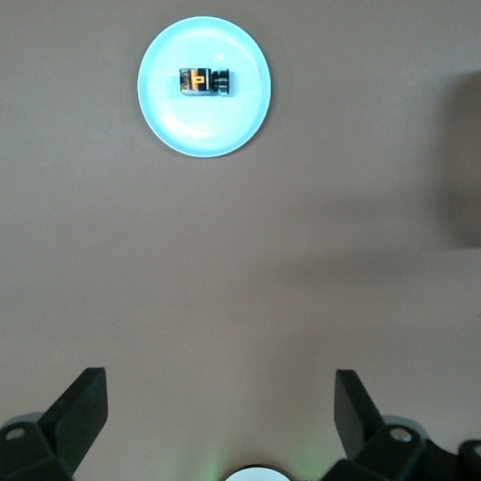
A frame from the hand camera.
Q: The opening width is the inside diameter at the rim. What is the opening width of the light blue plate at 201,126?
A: 6.8 in.
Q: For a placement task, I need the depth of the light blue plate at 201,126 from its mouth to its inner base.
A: 0.5 in.
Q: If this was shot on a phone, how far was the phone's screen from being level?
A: 12 deg.
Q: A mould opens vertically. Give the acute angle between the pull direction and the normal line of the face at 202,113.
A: 1 deg.
